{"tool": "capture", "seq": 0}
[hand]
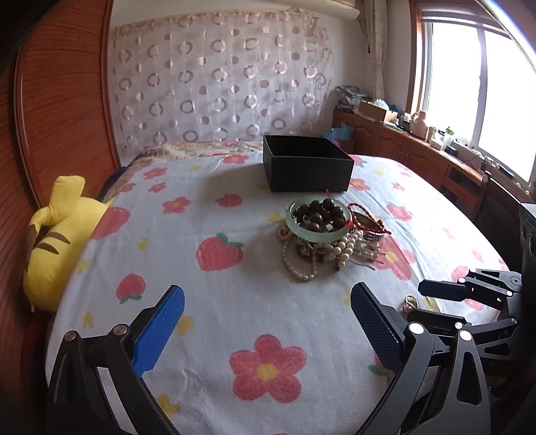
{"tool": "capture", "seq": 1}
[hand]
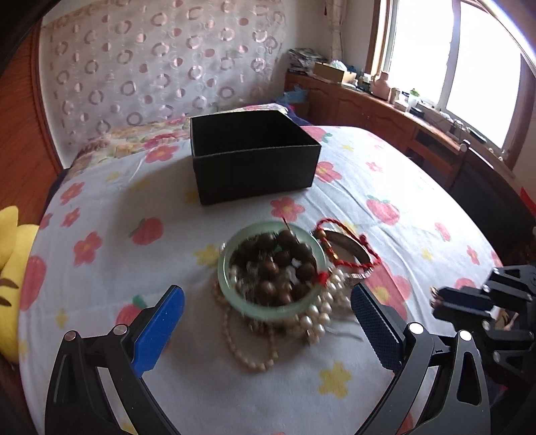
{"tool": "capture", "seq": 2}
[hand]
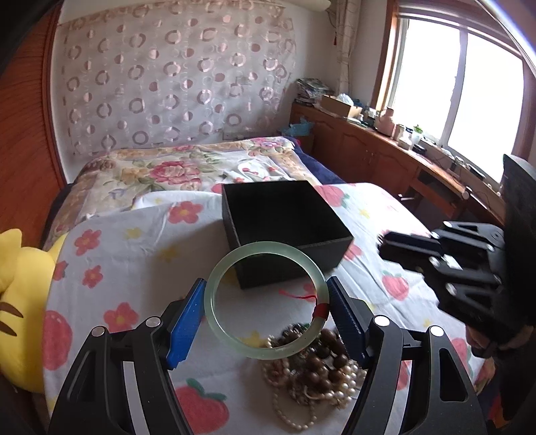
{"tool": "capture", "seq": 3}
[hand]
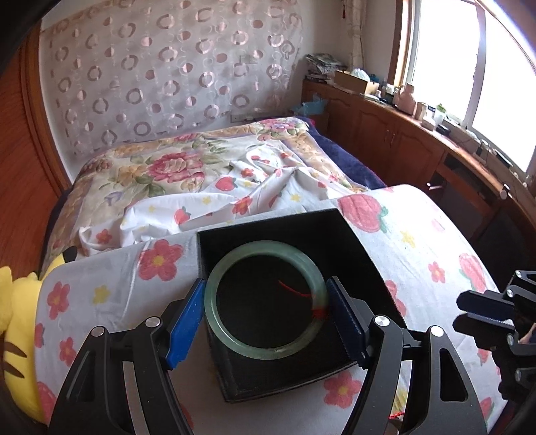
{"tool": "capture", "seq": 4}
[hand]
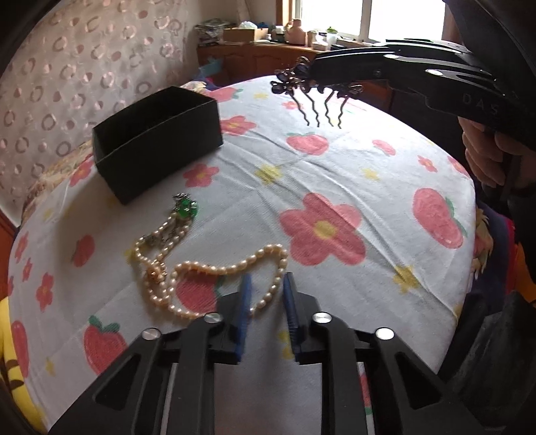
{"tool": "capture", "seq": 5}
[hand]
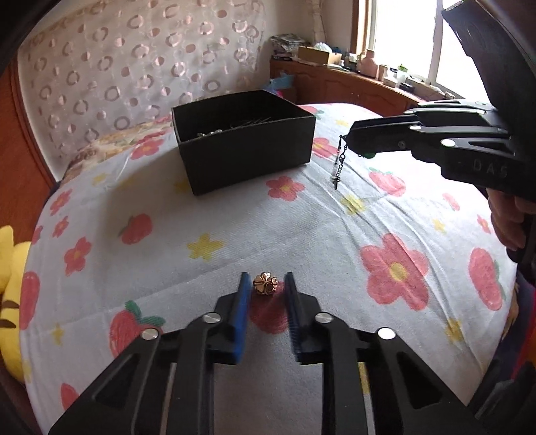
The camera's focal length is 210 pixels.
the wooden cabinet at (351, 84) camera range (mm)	1141
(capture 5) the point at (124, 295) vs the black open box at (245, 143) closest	point at (124, 295)
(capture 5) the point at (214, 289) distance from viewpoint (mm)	128
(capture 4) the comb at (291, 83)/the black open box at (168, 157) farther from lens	black open box
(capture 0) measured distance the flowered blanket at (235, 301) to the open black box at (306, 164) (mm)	207
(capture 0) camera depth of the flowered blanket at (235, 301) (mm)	165
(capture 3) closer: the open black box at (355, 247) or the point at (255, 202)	open black box at (355, 247)
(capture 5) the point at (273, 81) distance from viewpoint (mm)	1476
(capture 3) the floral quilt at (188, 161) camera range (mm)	864
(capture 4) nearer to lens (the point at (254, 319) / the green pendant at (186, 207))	point at (254, 319)
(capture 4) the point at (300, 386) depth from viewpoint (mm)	93
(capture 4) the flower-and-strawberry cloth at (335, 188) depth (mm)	178
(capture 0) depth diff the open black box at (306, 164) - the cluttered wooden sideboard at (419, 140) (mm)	-868
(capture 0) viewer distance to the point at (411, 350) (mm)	51
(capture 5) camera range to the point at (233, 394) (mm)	86
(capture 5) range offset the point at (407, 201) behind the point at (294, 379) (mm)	92
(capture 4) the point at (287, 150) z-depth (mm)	208
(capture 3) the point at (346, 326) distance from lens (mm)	82
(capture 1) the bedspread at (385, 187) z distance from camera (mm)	261
